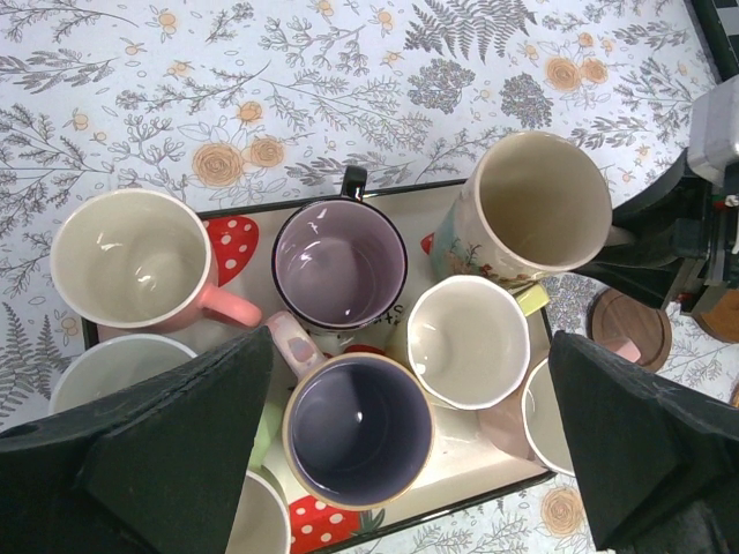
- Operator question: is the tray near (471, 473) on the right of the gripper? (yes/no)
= Yes.
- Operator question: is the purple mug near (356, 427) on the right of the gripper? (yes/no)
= No.
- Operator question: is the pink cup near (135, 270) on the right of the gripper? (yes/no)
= No.
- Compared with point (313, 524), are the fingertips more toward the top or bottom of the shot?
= Top.
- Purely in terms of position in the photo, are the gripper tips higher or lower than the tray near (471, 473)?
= Higher.
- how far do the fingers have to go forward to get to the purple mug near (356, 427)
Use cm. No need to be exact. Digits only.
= 5
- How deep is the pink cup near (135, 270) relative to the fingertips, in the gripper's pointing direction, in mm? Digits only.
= 159
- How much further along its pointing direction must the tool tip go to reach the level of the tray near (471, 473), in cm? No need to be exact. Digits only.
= 6
